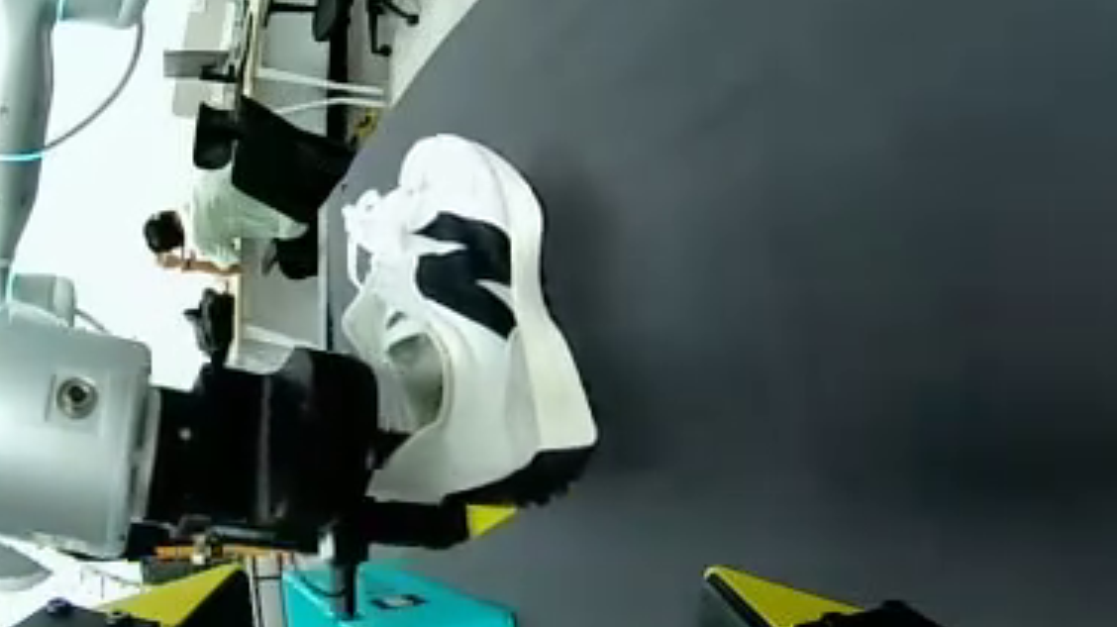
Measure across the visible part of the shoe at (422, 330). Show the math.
Physical size ≈ 12.3 cm
Edge pixels: (349, 344), (545, 309)
Apparent size = √((545 − 349)² + (344 − 309)²) = 199 px
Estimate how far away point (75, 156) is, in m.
2.987
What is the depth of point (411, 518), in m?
0.311
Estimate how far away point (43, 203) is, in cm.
286.1
